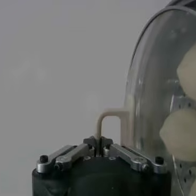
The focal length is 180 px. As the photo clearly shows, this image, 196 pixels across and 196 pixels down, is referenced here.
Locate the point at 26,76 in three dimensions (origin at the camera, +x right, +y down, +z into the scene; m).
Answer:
(-0.217, -0.063, 0.516)

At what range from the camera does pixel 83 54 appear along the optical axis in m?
0.519

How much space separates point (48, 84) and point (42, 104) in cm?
6.1

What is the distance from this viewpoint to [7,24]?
1.699 feet

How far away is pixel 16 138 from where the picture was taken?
0.510 meters

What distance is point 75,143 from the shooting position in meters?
0.507

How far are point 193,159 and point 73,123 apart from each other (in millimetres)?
335

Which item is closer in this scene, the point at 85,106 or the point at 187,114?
the point at 187,114

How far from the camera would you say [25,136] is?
0.510 meters

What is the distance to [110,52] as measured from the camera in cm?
52.3

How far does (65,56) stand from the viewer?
20.30 inches

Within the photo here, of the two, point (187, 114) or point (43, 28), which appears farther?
point (43, 28)

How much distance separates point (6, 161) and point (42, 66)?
305 millimetres

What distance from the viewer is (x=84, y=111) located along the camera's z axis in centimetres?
51.2

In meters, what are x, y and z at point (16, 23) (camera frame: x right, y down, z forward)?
(-0.250, -0.229, 0.519)

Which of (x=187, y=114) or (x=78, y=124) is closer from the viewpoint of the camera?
(x=187, y=114)

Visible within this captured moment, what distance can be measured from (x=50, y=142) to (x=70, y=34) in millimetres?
326

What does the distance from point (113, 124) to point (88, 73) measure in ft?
0.552

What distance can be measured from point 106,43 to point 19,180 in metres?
0.484

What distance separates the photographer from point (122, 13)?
531 millimetres

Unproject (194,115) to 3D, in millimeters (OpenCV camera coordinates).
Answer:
(131, 24, 246)
